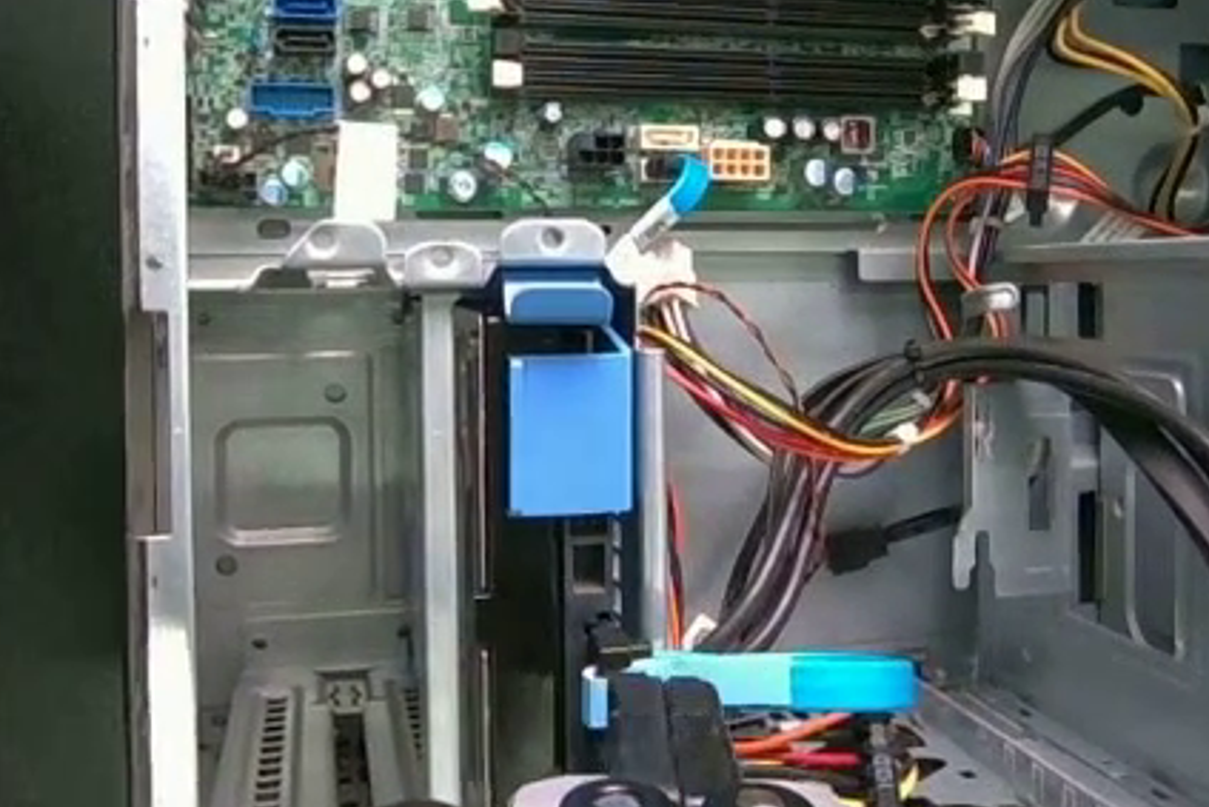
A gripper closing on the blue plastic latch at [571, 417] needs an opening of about 21 millimeters.
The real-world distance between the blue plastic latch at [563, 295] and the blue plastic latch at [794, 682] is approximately 74 millimeters.
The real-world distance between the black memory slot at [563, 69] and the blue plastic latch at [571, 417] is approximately 162 millimeters.
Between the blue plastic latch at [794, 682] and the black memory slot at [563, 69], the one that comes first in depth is the blue plastic latch.
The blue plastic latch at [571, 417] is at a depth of 185 millimeters.
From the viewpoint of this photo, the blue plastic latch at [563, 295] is 179 millimeters away.
